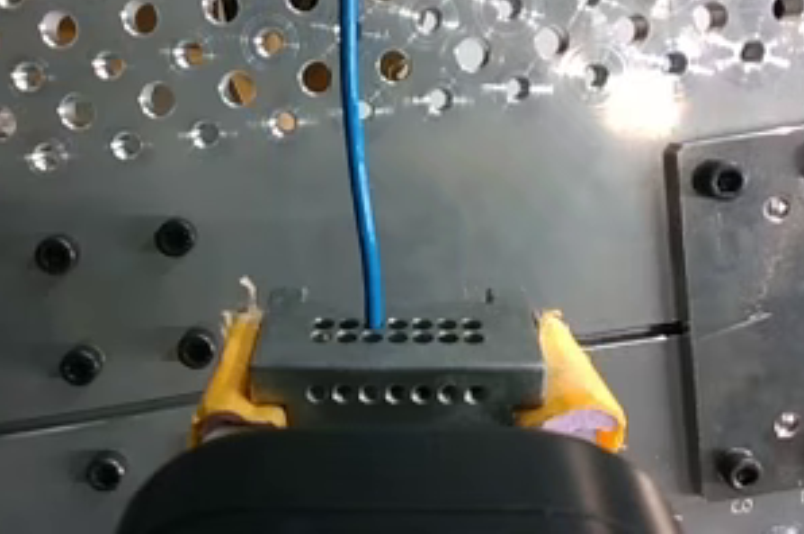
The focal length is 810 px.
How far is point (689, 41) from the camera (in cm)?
20.7
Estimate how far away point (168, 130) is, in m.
0.205
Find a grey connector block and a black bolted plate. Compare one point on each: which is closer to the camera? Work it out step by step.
Grey connector block: at (397, 360), depth ≈ 11.0 cm
Black bolted plate: at (772, 303), depth ≈ 21.7 cm
Compare the depths: 11.0 < 21.7
Closer to the camera: grey connector block
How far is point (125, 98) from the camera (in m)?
0.203
